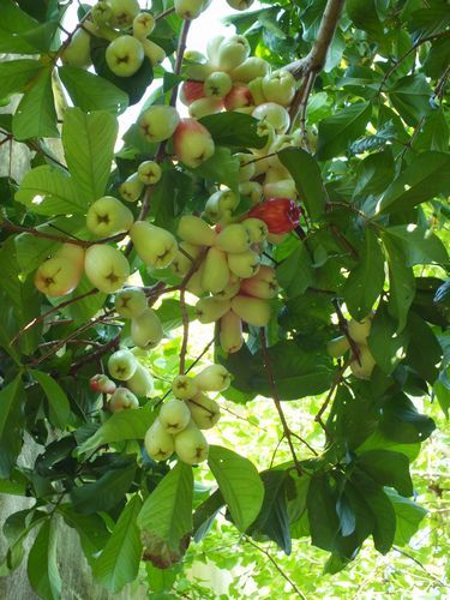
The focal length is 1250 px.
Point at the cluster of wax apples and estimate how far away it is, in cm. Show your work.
Position in the image: (187, 417)
Endpoints: (162, 460), (217, 365)
Size in the image = √((217 − 162)² + (460 − 365)²) = 110 px
True size ≈ 10.6 cm
Distance = focal length × true size / size in the image = 1250 × 10.6 / 110 = 120.5 cm
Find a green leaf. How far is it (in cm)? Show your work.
Position in the image: (399, 281)
Endpoints: (393, 235), (402, 330)
Size in the image = √((402 − 393)² + (330 − 235)²) = 95 px
True size ≈ 9.6 cm
Distance = focal length × true size / size in the image = 1250 × 9.6 / 95 = 126.3 cm
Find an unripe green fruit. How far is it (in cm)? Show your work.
Position in the image: (106, 268)
Endpoints: (93, 246), (119, 288)
Size in the image = √((119 − 93)² + (288 − 246)²) = 49 px
True size ≈ 4.5 cm
Distance = focal length × true size / size in the image = 1250 × 4.5 / 49 = 114.8 cm
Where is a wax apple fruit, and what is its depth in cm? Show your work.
Position in the image: (192, 143)
Endpoints: (186, 119), (198, 165)
Size in the image = √((198 − 186)² + (165 − 119)²) = 48 px
True size ≈ 4.7 cm
Distance = focal length × true size / size in the image = 1250 × 4.7 / 48 = 122.4 cm
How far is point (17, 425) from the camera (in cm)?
136.8
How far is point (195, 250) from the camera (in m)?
1.263
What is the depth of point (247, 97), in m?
1.423
